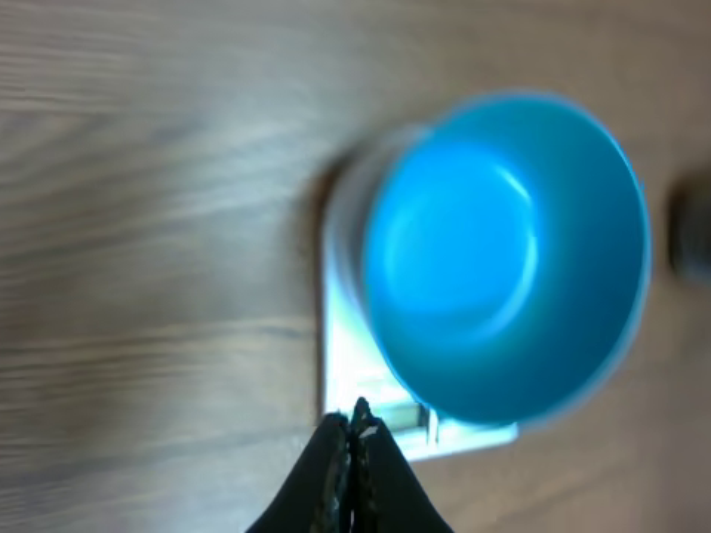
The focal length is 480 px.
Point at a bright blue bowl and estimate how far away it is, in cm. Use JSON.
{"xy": [507, 243], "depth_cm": 30.4}
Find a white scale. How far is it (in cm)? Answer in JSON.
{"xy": [431, 436], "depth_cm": 33.3}
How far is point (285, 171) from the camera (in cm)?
29.5
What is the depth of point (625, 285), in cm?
27.1
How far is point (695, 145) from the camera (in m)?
0.411
